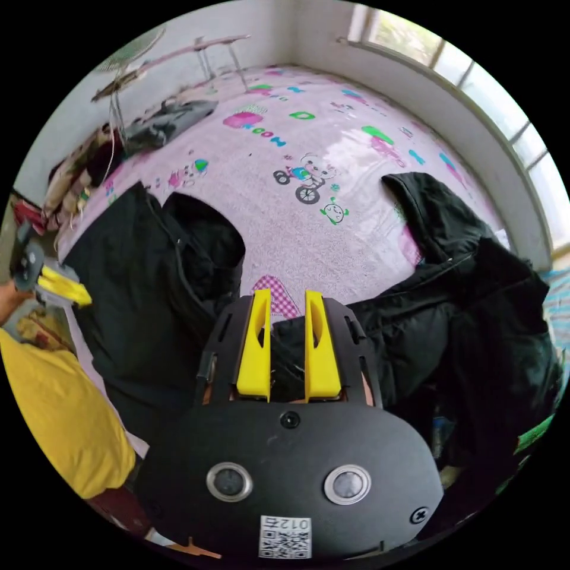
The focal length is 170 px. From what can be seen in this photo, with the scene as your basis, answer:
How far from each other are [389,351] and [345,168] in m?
0.56

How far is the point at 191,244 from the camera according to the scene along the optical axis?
1.090 ft

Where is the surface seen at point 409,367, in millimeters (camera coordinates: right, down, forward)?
(265, 163, 274)

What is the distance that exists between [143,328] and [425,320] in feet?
2.12

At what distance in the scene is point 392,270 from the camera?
0.40m

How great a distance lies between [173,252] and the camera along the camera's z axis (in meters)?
0.30

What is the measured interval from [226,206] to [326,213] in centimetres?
26.5

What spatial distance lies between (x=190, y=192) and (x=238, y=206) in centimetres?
16.9

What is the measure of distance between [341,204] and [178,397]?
2.092 ft

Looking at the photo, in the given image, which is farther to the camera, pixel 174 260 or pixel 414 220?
pixel 414 220

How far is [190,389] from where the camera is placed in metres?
0.28

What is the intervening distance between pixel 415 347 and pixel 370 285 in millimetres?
183

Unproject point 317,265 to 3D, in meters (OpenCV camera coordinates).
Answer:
(0.074, -0.060, 0.384)

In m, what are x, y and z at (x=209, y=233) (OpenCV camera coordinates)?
(-0.187, -0.139, 0.363)

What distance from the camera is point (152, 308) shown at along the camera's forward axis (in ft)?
1.00

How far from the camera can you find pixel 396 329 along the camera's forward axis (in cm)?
30.9

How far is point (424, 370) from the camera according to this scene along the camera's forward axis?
0.868ft

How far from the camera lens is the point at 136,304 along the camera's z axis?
0.983 ft

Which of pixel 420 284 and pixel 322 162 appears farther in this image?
pixel 322 162

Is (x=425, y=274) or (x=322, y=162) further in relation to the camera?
(x=322, y=162)

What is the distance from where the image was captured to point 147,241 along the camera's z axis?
30.0 cm
